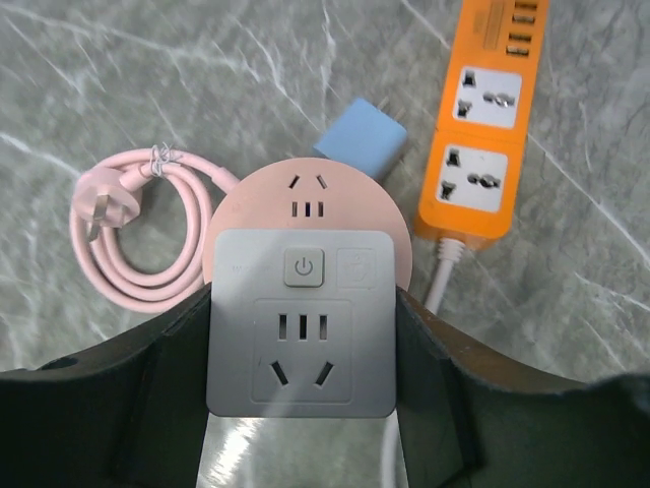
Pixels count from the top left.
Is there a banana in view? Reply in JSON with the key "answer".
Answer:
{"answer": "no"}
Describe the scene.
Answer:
A dark gripper holds a grey socket adapter with a power button above a grey marbled surface. Behind it are a round pink power strip with a coiled cord and a small blue block-shaped item. An orange power strip with a white cable lies to the right.
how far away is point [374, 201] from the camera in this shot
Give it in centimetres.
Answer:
around 18.7 cm
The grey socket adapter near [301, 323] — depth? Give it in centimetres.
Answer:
around 12.6 cm
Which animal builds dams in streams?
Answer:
The beaver
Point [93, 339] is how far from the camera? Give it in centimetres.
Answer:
around 25.3 cm
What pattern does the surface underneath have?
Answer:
Grey marble with white veins
